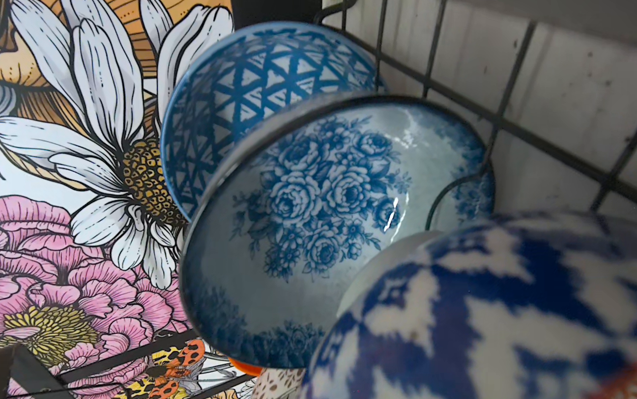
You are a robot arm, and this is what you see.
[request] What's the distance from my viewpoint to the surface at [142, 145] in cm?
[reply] 35.6
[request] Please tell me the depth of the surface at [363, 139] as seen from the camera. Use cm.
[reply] 14.4
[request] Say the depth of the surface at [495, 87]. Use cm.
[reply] 12.9
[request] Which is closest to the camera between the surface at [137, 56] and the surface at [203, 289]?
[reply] surface at [203, 289]
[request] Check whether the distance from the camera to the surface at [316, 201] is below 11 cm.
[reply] no
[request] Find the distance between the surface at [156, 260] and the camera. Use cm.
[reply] 42.0
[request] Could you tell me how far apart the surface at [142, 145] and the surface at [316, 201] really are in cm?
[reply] 26.3
